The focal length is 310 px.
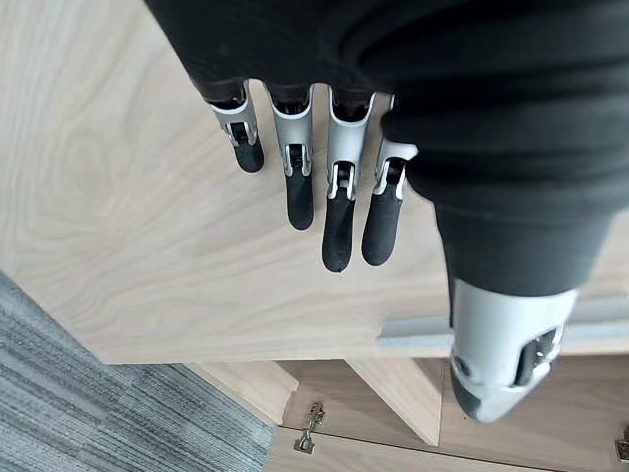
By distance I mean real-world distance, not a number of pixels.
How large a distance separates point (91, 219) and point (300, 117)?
26.1cm

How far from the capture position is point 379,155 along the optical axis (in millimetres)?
145

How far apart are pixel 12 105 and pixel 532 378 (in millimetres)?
350

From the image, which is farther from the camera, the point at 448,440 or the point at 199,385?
the point at 199,385

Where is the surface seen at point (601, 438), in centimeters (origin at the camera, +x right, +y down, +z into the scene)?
(38.3, 27.0, 39.2)

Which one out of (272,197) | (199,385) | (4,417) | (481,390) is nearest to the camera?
(481,390)

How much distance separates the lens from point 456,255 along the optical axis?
0.063m

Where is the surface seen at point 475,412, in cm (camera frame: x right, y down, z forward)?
(4.6, 5.0, 8.6)

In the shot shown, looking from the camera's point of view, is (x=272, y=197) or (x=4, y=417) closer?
(x=272, y=197)

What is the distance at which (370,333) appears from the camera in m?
0.233

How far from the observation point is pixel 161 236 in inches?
10.70

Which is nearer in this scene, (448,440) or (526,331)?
(526,331)

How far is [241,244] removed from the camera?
9.39 inches

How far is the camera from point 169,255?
28.4 centimetres

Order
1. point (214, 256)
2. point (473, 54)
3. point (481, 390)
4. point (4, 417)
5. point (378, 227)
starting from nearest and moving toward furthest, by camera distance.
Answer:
point (473, 54) < point (481, 390) < point (378, 227) < point (214, 256) < point (4, 417)

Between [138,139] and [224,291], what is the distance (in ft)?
0.446

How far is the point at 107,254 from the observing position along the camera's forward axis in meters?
0.327

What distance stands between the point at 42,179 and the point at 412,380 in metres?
0.572

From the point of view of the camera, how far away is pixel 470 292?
0.216ft

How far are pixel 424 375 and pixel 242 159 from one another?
1.847ft

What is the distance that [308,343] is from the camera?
273 millimetres

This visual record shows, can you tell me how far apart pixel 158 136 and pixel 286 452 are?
0.745 metres

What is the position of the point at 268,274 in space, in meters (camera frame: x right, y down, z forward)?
(-0.036, 0.030, 0.243)
